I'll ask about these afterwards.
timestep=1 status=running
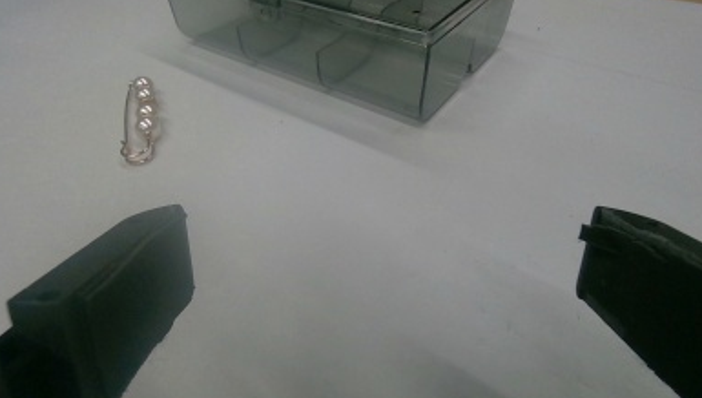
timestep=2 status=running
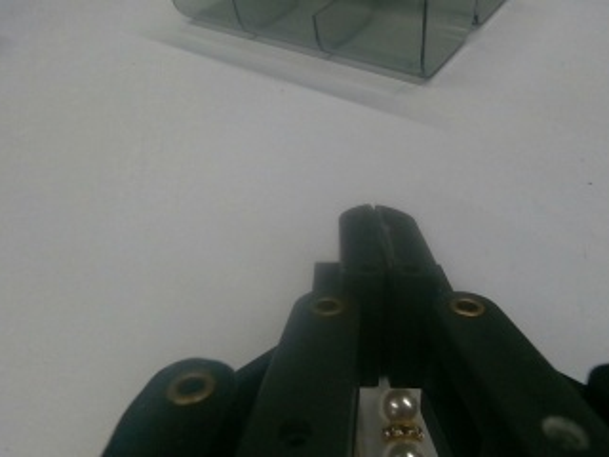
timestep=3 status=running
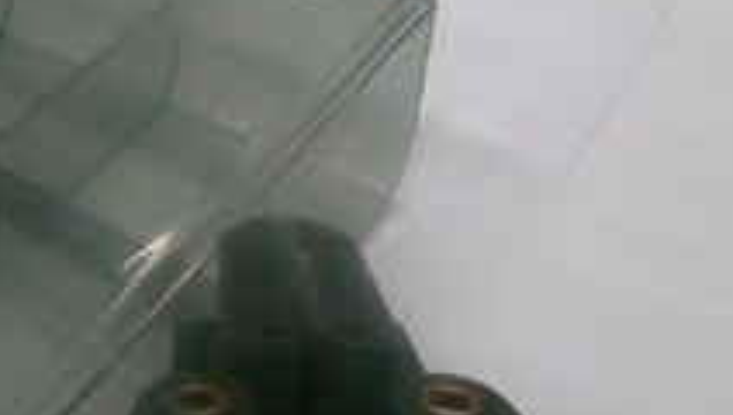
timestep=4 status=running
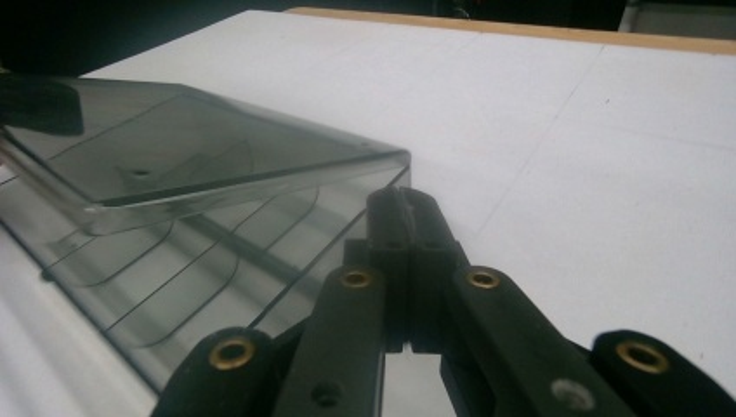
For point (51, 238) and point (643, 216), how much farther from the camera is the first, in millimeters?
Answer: Approximately 41 mm.
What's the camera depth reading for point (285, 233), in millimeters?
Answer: Approximately 206 mm.
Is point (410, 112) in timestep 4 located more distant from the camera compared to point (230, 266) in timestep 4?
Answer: Yes.
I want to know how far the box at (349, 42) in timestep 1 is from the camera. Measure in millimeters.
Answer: Approximately 190 mm.
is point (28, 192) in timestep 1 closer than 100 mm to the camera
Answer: No.
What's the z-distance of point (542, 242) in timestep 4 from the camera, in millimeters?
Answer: Approximately 181 mm.
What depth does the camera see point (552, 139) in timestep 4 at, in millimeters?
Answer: Approximately 244 mm.
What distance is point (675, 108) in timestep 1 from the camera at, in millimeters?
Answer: Approximately 213 mm.
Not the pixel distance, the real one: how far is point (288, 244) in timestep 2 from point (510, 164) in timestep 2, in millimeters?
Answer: Approximately 91 mm.
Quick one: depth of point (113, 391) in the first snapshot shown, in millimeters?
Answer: Approximately 61 mm.
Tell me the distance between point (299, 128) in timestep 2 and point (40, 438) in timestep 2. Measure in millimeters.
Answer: Approximately 144 mm.
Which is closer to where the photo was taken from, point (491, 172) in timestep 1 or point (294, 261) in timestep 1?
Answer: Point (294, 261) in timestep 1.
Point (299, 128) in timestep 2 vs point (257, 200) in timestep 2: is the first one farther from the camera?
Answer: Yes.
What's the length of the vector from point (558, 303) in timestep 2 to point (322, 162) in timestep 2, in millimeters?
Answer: Approximately 101 mm.
